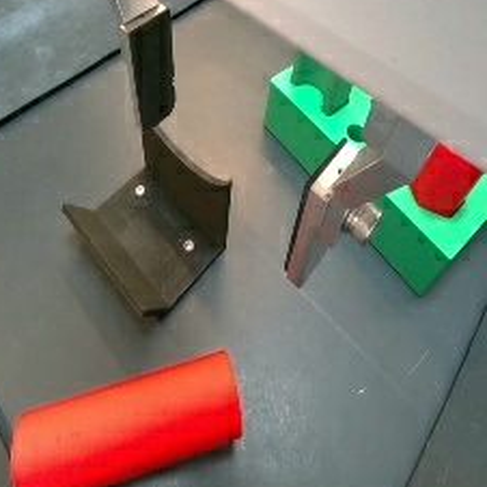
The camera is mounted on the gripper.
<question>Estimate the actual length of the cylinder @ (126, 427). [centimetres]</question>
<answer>15.2 centimetres</answer>
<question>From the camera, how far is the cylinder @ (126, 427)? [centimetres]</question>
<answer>22.2 centimetres</answer>
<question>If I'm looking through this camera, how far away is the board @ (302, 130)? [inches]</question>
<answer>14.7 inches</answer>
